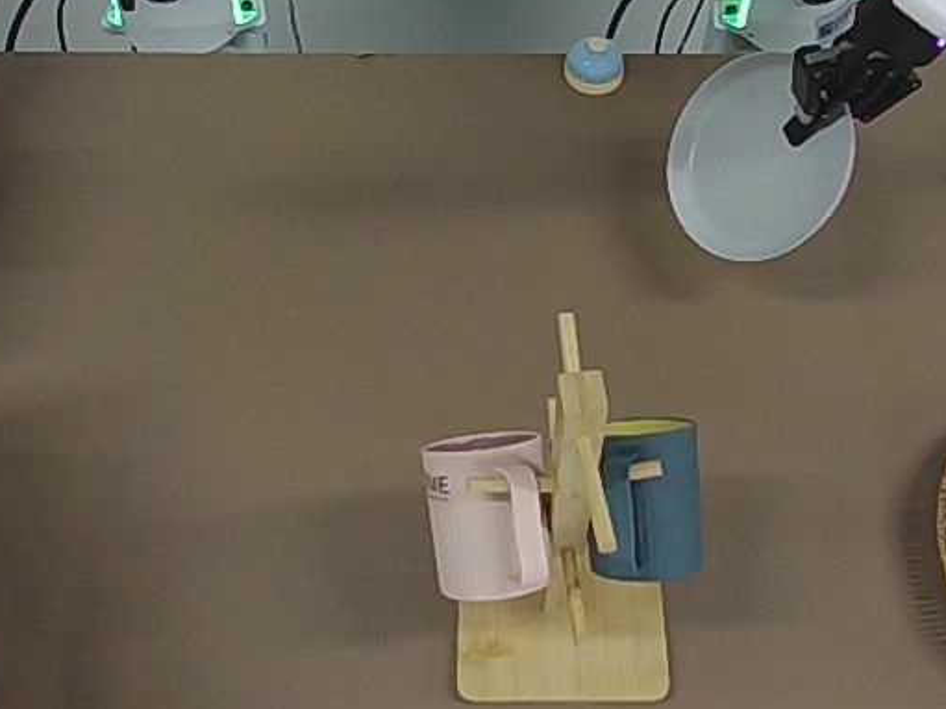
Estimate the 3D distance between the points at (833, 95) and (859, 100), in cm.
2.6
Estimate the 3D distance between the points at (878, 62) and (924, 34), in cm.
5.7
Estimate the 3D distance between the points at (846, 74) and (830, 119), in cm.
6.4
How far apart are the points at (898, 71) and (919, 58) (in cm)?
5.3
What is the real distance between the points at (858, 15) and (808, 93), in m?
0.070
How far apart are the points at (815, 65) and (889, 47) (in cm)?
5.7
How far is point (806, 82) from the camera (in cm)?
90.6
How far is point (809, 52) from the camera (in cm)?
89.8
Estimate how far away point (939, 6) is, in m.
0.787
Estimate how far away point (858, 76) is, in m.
0.906
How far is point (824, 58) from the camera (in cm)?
89.4
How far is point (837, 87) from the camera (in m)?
0.925
